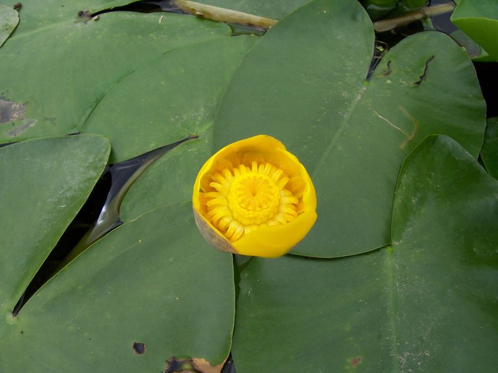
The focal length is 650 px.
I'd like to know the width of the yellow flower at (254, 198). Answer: 42 millimeters
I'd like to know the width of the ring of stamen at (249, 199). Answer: 29 millimeters
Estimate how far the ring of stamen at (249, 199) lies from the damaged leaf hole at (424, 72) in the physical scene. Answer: 98 millimeters
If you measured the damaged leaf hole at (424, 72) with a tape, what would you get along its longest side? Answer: 13 millimeters
